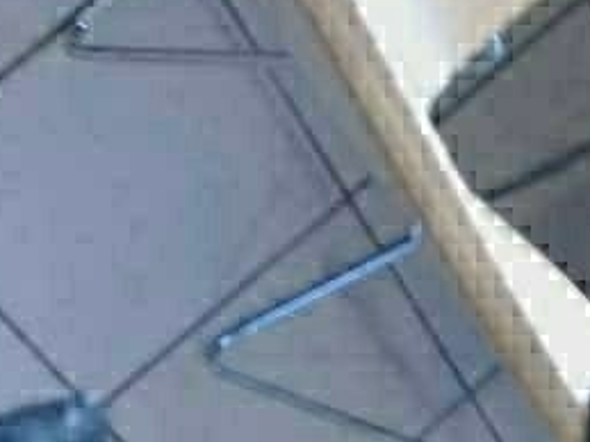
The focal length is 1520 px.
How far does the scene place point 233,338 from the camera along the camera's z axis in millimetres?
1280

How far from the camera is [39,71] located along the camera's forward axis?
1116 millimetres

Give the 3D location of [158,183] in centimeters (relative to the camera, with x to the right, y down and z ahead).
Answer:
(-10.6, -2.9, 119.3)

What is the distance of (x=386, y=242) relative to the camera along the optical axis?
130.7 cm

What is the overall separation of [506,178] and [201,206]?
16.17 inches

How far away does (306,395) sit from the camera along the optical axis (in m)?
1.326

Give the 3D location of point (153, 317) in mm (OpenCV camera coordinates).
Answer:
(-115, 79, 1241)

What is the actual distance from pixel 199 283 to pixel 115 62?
0.691ft

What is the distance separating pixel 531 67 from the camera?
1.461 meters

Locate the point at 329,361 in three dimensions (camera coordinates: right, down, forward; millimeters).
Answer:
(30, 123, 1329)

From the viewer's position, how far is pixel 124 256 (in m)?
1.207

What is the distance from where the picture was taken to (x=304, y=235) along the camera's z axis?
1.262m

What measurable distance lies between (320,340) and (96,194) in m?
0.258

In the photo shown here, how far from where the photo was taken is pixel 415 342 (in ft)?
4.474

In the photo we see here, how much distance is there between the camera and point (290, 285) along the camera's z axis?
4.216 feet

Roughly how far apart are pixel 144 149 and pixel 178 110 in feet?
0.130
